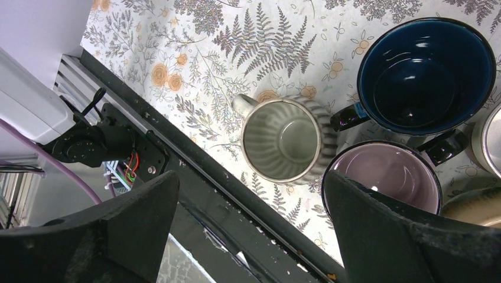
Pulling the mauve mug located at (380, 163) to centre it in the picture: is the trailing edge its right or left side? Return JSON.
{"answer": "right"}
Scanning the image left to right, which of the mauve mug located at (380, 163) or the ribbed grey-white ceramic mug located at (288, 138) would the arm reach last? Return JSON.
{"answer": "the mauve mug"}
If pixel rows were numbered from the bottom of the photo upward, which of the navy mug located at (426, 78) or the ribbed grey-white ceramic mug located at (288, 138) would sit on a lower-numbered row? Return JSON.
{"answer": "the ribbed grey-white ceramic mug"}
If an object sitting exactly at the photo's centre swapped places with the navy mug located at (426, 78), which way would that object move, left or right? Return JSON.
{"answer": "right"}
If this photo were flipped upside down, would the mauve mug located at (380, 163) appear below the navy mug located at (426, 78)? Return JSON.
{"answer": "no"}
